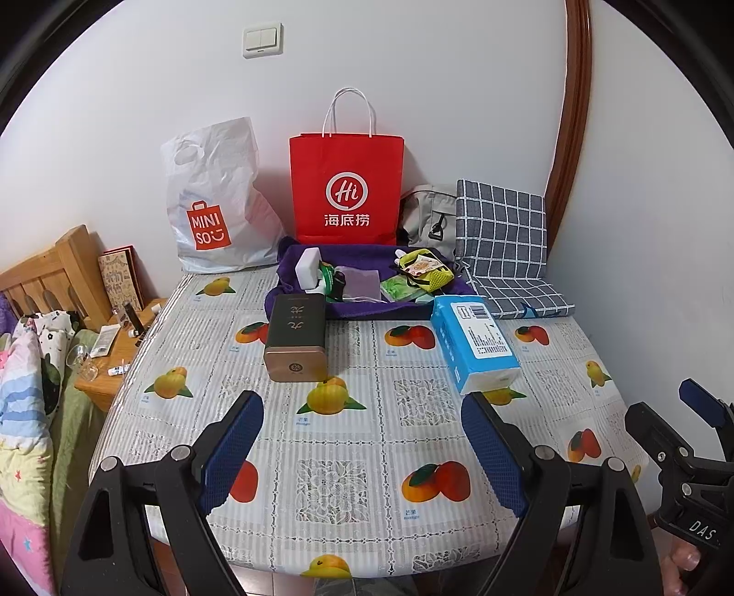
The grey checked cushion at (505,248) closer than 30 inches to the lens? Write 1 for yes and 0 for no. 1
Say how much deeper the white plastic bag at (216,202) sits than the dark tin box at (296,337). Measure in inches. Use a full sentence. Relative to the camera, the white plastic bag at (216,202) is deeper than the dark tin box at (296,337) by 3.1 inches.
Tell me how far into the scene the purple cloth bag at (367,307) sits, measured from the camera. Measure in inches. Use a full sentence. The purple cloth bag at (367,307) appears at a camera distance of 17.8 inches.
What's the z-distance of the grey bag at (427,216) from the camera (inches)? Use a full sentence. The camera is separated from the grey bag at (427,216) by 23.4 inches.
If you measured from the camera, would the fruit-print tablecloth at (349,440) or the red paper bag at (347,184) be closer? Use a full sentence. Of the fruit-print tablecloth at (349,440) and the red paper bag at (347,184), nearest the camera position is the fruit-print tablecloth.
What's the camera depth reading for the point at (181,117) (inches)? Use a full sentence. From where the picture was taken, the point at (181,117) is about 17.4 inches away.
